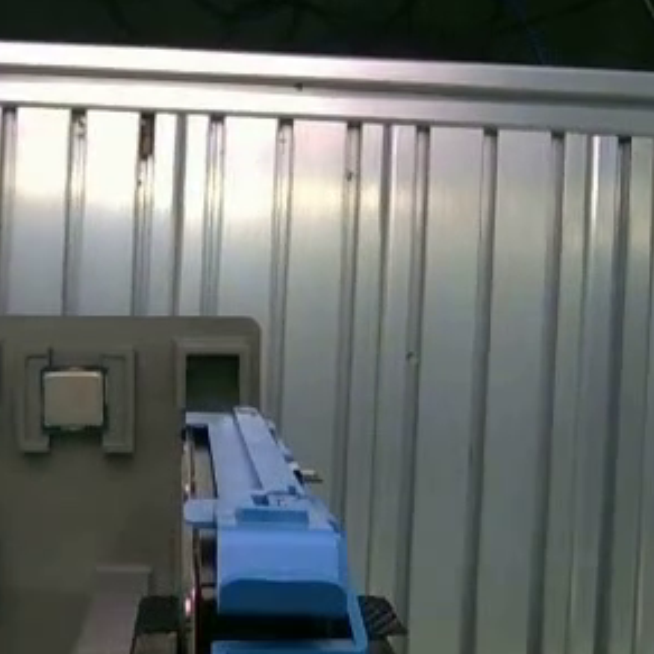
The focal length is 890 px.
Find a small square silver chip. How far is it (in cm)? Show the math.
Pixel: (75, 397)
Endpoints: (72, 368), (72, 431)
Size in pixels = 431 - 368 = 63 px
True size ≈ 3.5 cm
Distance = focal length · true size / size in pixels = 890 · 3.5 / 63 = 49.4 cm
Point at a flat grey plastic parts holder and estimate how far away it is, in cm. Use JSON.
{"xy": [48, 527], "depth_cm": 50.3}
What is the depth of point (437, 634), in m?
0.51
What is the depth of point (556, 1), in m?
1.35
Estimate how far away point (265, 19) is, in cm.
133.7
